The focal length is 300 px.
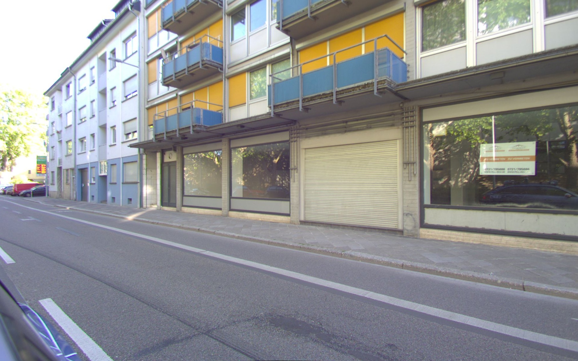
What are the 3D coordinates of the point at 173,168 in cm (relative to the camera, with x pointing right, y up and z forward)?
(-608, 59, 1640)

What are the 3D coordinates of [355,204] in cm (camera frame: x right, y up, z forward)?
(214, -74, 909)

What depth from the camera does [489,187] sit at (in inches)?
698

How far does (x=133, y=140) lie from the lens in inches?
771

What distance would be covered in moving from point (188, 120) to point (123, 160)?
35.7ft

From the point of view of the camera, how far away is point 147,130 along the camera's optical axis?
18.6 m

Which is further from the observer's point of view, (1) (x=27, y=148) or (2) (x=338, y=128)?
(1) (x=27, y=148)

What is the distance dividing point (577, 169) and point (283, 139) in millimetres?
16295

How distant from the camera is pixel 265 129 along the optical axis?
1139 centimetres

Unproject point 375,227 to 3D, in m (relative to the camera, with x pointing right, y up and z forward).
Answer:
(2.60, -1.32, 8.57)

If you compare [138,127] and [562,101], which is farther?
[138,127]

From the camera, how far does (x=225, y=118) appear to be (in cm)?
1315

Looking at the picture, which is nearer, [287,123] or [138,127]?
[287,123]

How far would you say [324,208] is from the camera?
981cm

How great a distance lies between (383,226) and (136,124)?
16980 millimetres

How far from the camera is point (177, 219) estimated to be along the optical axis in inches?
521

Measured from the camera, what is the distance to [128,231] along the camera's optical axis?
10.4 m

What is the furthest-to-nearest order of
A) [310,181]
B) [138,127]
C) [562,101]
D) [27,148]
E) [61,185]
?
[27,148]
[61,185]
[138,127]
[310,181]
[562,101]

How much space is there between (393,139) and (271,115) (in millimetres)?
3925

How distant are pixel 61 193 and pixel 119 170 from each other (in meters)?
18.9

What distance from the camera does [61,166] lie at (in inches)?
1348

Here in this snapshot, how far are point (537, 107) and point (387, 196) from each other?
3.75 m

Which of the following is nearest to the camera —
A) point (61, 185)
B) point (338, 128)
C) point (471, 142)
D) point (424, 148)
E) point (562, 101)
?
point (562, 101)
